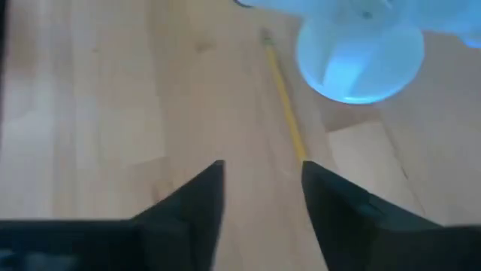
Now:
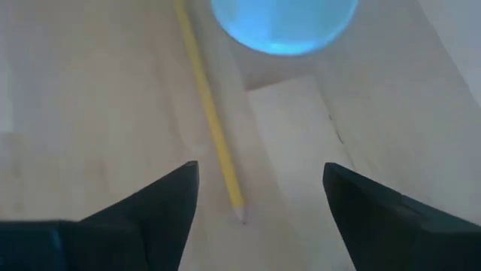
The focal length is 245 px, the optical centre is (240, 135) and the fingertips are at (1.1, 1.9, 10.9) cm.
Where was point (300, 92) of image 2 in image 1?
[370, 134]
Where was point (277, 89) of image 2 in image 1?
[352, 132]
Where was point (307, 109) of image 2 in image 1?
[376, 148]
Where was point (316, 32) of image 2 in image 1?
[384, 86]
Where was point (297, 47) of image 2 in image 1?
[369, 98]
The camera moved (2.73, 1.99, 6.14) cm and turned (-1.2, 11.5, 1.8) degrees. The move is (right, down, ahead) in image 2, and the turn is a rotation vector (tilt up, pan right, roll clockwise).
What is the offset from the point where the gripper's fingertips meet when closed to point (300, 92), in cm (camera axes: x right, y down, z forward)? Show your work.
Match in image 1: (370, 134)
Lens distortion: small
With the camera's turn undone = (370, 134) rotated by (1.2, -11.5, -1.8) degrees = (312, 126)
Shift in y = 126 - 92 = 34 px
Pixels from centre = 126 - 135 = -9 px
Depth = (focal length × move down - pixels from centre × move ahead) / shift = (245 × 1.99 - (-9) × 6.14) / 34 = (487.55 - (-55.26)) / 34 = 542.81 / 34 = 16.0 cm
Right of the camera = (x - centre x) × depth / focal length = (300 - 240) × 16.0 / 245 = 3.9 cm
Down from the camera = (y - centre y) × depth / focal length = (92 - 135) × 16.0 / 245 = -2.8 cm
Offset = (right, down, depth) - fingertips = (3.9, -2.8, 16.0) - (1.1, 1.9, 10.9) = (2.8, -4.7, 5.1) cm
If I closed now, would that point be between the fingertips? no
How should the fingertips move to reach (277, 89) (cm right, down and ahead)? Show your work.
Match in image 1: (352, 132)
Lens distortion: small
With the camera's turn undone = (352, 132) rotated by (1.2, -11.5, -1.8) degrees = (297, 125)
Shift in y = 125 - 89 = 36 px
Pixels from centre = 125 - 135 = -10 px
Depth = (focal length × move down - pixels from centre × move ahead) / shift = (245 × 1.99 - (-10) × 6.14) / 36 = (487.55 - (-61.4)) / 36 = 548.95 / 36 = 15.2 cm
Right of the camera = (x - centre x) × depth / focal length = (277 - 240) × 15.2 / 245 = 2.3 cm
Down from the camera = (y - centre y) × depth / focal length = (89 - 135) × 15.2 / 245 = -2.9 cm
Offset = (right, down, depth) - fingertips = (2.3, -2.9, 15.2) - (1.1, 1.9, 10.9) = (1.2, -4.8, 4.3) cm
If I closed now, would that point be between the fingertips? no
